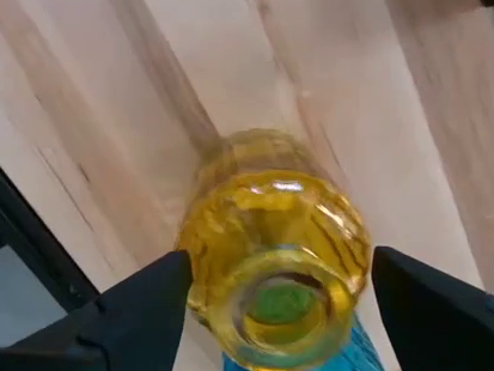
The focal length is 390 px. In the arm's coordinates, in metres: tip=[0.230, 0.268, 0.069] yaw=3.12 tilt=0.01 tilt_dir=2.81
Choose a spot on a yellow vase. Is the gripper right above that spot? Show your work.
Yellow vase: pixel (275, 238)
Spot straight below the gripper: (281, 266)
Error right in the image ≈ -0.003 m
Error up in the image ≈ 0.014 m
Image right, in the arm's axes = (cos(yaw), sin(yaw)) = (cos(3.12), sin(3.12)) = (-1.000, 0.022)
Image up, in the arm's axes = (-sin(yaw), cos(yaw)) = (-0.022, -1.000)
Move = error right × image right + error up × image up = -0.003 × (-1.000, 0.022) + 0.014 × (-0.022, -1.000) = (0.003, -0.014) m
New position = tip + move = (0.230, 0.268) + (0.003, -0.014) = (0.233, 0.254) m
Distance to move = √(0.003² + (-0.014)²) = 0.014 m
Lined up (within 0.02 m)? 0.014 < 0.02, so yes
